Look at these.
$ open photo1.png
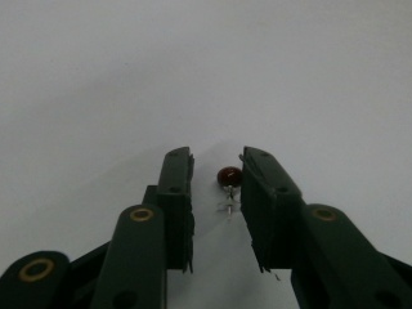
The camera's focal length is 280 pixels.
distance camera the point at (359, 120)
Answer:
roughly 0.145 m
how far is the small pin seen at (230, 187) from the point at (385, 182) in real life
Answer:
roughly 0.071 m
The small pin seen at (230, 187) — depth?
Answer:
roughly 0.121 m
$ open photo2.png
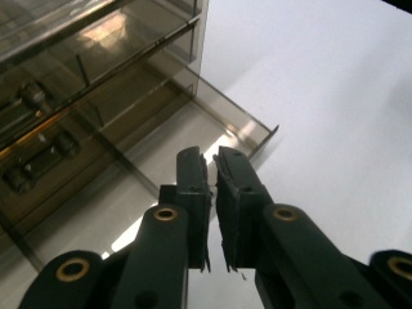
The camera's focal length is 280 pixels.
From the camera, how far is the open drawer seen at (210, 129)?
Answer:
roughly 0.203 m
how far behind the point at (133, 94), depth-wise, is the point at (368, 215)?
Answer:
roughly 0.037 m
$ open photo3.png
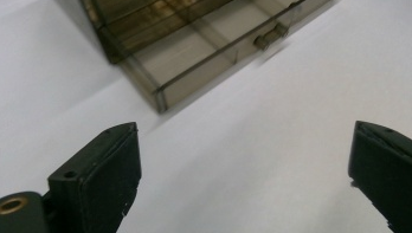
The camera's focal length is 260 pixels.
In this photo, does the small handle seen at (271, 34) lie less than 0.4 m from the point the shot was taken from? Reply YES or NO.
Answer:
YES
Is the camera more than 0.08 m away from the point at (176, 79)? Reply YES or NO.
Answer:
YES
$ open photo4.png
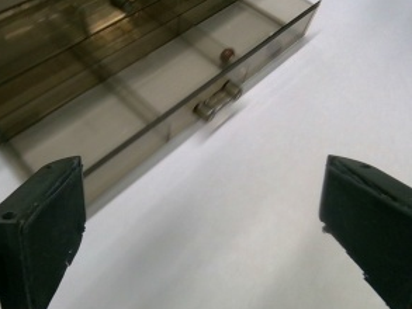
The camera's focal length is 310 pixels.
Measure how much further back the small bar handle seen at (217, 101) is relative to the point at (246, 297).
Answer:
roughly 0.039 m
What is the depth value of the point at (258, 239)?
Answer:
roughly 0.162 m
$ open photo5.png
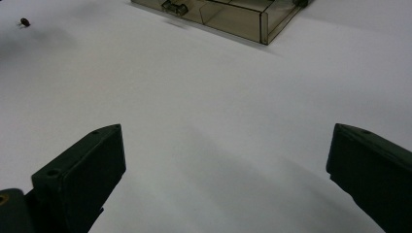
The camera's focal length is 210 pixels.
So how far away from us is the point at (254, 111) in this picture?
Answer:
roughly 0.148 m
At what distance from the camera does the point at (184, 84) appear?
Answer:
roughly 0.179 m
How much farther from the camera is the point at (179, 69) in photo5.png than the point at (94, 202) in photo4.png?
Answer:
0.032 m
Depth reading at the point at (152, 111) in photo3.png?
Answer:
roughly 0.202 m
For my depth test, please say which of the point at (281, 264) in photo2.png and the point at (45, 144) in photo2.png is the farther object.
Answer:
the point at (45, 144) in photo2.png
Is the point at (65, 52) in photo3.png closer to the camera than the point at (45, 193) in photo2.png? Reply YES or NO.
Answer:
NO
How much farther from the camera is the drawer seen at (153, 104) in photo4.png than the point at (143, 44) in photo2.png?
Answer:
0.063 m
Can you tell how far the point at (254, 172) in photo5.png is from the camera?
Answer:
roughly 0.123 m
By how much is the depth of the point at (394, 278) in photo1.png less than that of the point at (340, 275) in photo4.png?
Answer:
0.104 m
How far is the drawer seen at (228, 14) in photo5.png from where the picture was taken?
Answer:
roughly 0.188 m
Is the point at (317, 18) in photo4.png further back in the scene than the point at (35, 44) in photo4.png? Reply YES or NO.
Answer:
YES
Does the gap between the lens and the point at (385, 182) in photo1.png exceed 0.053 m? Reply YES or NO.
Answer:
YES
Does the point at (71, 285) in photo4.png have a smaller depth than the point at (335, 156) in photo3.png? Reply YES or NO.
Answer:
YES
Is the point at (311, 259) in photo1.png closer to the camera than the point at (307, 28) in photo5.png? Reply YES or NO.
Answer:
YES
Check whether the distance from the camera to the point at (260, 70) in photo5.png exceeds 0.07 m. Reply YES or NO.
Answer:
YES
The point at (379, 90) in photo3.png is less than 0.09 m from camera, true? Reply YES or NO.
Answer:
NO
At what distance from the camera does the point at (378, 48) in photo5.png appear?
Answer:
roughly 0.159 m
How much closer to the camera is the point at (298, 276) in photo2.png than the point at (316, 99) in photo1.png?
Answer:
0.093 m
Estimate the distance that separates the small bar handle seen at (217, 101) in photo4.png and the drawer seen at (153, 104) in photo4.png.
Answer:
roughly 0.042 m
